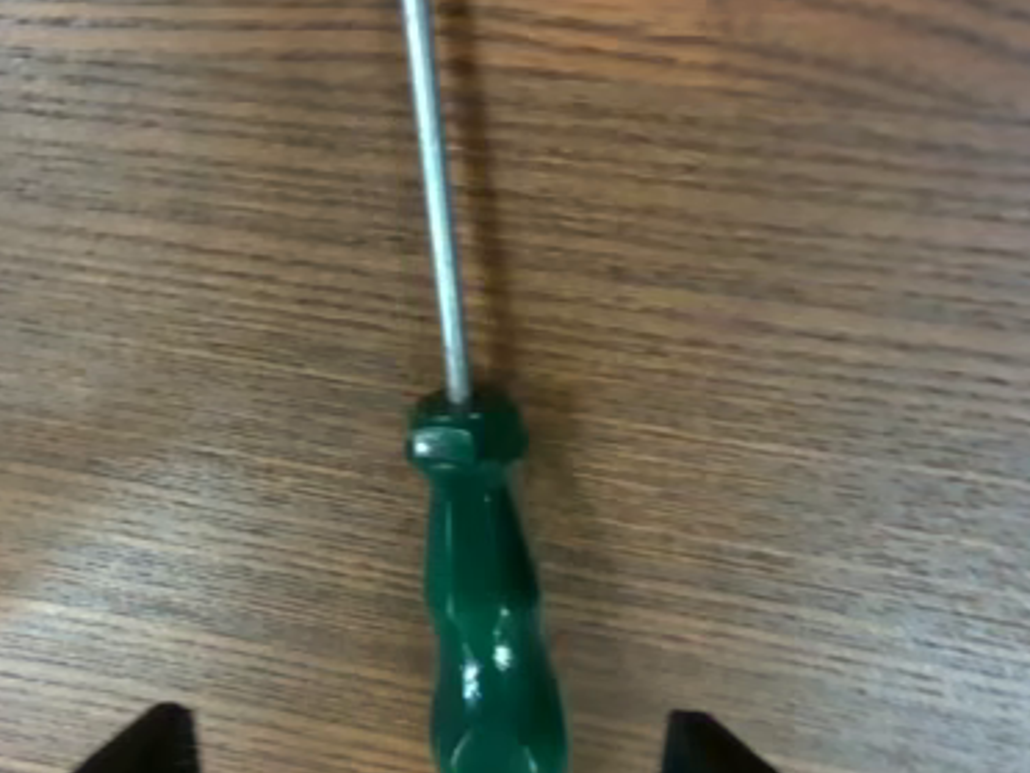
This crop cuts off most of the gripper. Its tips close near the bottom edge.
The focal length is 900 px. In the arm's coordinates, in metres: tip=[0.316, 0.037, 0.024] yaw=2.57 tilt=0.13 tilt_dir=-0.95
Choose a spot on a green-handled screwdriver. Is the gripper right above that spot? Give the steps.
Green-handled screwdriver: at (499, 732)
Going straight down, the gripper lands at: (453, 619)
Error right in the picture ≈ 0.006 m
Error up in the picture ≈ -0.016 m
Picture right, in the arm's axes = (cos(yaw), sin(yaw)) = (cos(2.57), sin(2.57)) = (-0.841, 0.541)
Picture up, in the arm's axes = (-sin(yaw), cos(yaw)) = (-0.541, -0.841)
Move = error right · picture right + error up · picture up = 0.006 · (-0.841, 0.541) + (-0.016) · (-0.541, -0.841) = (0.004, 0.017) m
New position = tip + move = (0.316, 0.037) + (0.004, 0.017) = (0.320, 0.054) m
Length of the move = √(0.004² + 0.017²) = 0.017 m
Lined up (within 0.02 m)? 0.017 < 0.02, so yes
